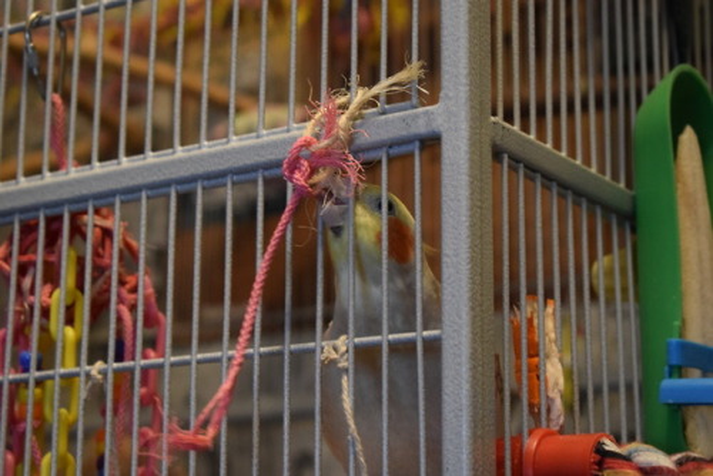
The camera is separated from the pink rope toy at pixel [308, 180] by 76.1 cm.
